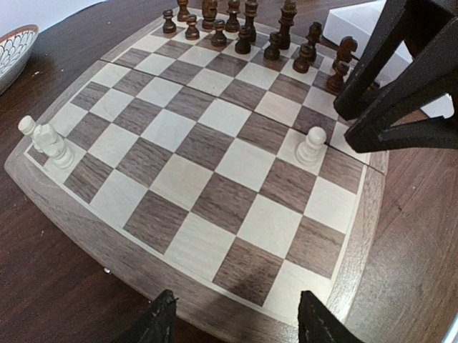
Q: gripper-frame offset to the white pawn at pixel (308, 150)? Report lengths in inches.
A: You'd move 1.8 inches to the right, 1.6 inches up and 3.3 inches forward.
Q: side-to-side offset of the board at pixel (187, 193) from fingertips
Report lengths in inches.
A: 1.2 inches to the left, roughly.
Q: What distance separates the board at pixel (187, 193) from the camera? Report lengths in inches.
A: 5.7 inches or so.
